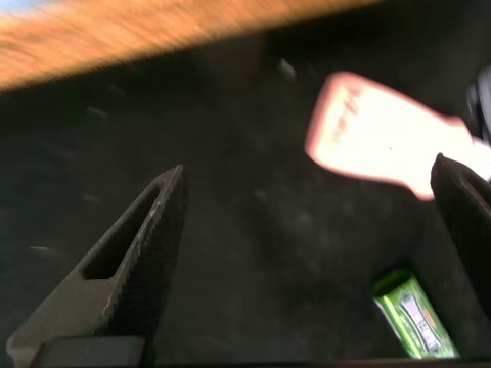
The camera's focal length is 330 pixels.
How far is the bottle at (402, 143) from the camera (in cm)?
19.4
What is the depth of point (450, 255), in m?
0.230
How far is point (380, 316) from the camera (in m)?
0.228
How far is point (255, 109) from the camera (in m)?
0.203
